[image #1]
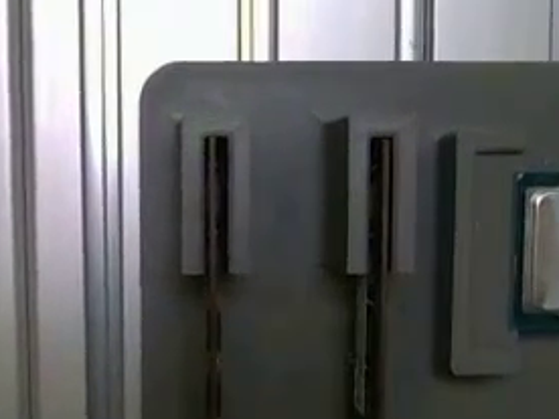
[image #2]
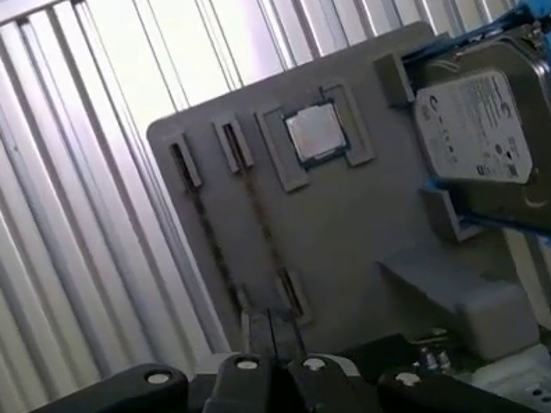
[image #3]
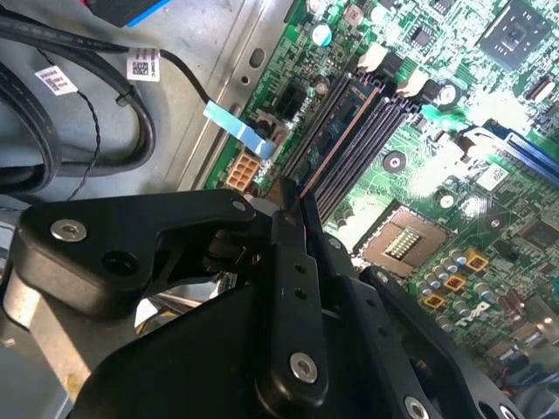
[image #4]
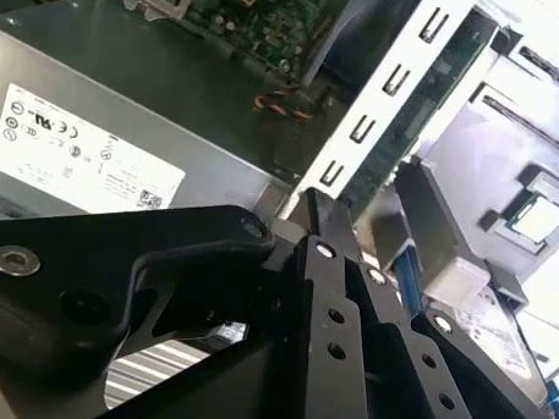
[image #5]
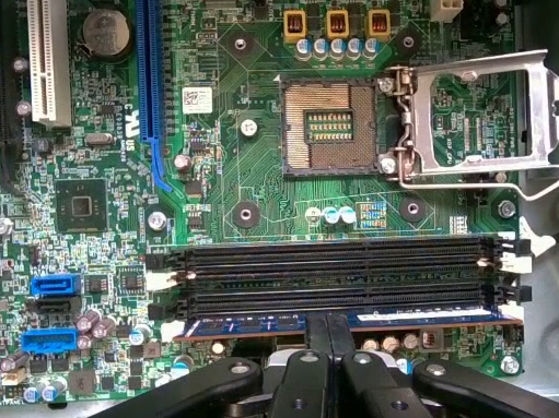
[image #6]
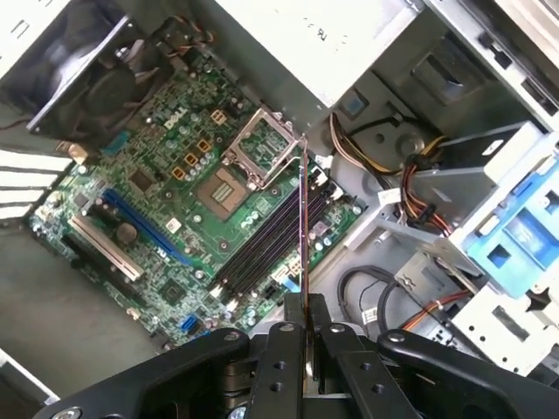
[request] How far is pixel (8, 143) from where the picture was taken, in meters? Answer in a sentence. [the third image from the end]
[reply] From where the picture was taken, pixel (8, 143) is about 0.217 m away.
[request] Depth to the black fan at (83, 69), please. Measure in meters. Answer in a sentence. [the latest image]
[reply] The range from the camera to the black fan at (83, 69) is 0.198 m.
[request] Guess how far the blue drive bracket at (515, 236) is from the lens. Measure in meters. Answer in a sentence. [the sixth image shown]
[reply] The blue drive bracket at (515, 236) lies at roughly 0.202 m from the camera.
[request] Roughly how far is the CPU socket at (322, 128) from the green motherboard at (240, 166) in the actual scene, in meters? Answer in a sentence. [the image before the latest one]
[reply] The direct distance between the CPU socket at (322, 128) and the green motherboard at (240, 166) works out to 0.039 m.
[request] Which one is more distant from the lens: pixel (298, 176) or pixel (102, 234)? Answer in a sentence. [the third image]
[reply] Of the two, pixel (298, 176) and pixel (102, 234), the farther is pixel (298, 176).
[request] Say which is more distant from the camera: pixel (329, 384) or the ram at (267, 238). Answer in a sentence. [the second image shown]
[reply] Measured from the camera, the farther of pixel (329, 384) and the ram at (267, 238) is the ram at (267, 238).
